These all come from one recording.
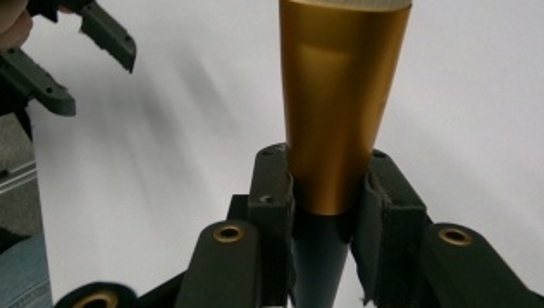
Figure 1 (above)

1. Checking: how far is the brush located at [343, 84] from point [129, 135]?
~29.1 cm
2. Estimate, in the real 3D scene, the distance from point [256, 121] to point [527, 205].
~19.4 cm
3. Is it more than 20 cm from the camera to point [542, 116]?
yes
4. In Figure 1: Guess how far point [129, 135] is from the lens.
~32.3 cm
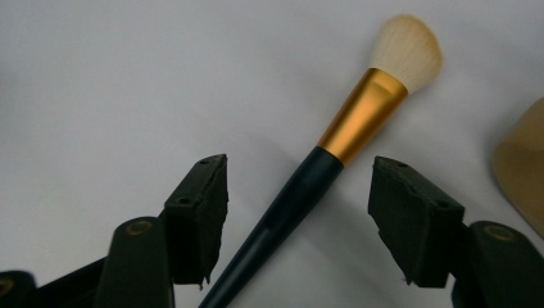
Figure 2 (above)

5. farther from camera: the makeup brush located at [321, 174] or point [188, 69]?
point [188, 69]
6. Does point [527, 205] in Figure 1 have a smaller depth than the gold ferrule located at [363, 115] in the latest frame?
no
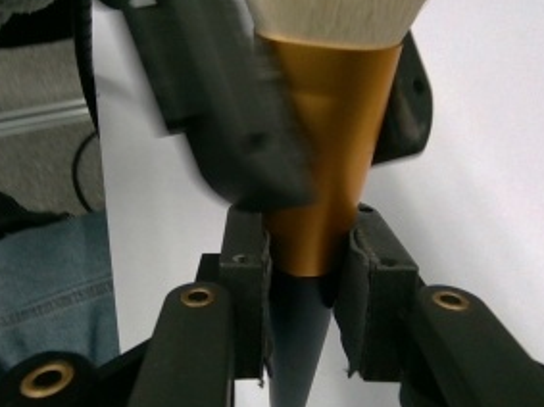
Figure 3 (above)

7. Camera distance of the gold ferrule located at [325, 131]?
~6.5 cm
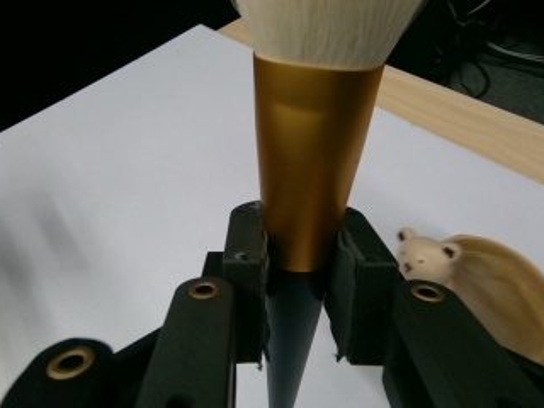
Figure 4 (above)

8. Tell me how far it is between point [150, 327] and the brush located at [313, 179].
~26.1 cm
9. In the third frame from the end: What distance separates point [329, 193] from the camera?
~13.4 cm
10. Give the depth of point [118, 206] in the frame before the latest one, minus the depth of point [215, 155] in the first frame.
-5.4 cm
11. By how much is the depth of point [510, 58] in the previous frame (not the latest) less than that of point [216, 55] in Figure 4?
21.2 cm
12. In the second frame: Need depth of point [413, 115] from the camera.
~13.6 cm
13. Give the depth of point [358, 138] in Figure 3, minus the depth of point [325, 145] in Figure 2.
-6.1 cm
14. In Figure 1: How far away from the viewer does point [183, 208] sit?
~26.9 cm
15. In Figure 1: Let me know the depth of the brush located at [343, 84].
~6.5 cm
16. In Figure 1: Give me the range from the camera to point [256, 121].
~30.4 cm
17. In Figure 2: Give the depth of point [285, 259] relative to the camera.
~13.1 cm
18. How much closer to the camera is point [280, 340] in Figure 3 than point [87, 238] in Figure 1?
16.9 cm
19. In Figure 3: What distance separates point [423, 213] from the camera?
~23.8 cm
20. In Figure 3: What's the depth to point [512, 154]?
~26.0 cm
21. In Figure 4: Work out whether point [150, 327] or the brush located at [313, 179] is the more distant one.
point [150, 327]
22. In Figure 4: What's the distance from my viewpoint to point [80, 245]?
~35.1 cm
